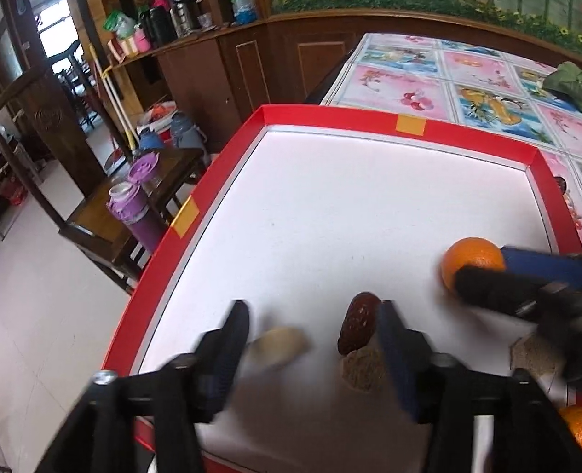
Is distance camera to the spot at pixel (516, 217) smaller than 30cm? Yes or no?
Yes
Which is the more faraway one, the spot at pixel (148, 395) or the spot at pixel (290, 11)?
The spot at pixel (290, 11)
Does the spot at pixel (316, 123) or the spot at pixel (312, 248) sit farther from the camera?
The spot at pixel (316, 123)
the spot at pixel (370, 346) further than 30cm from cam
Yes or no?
No
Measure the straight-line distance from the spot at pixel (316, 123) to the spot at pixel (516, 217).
~18.6cm
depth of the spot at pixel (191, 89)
~131.3cm
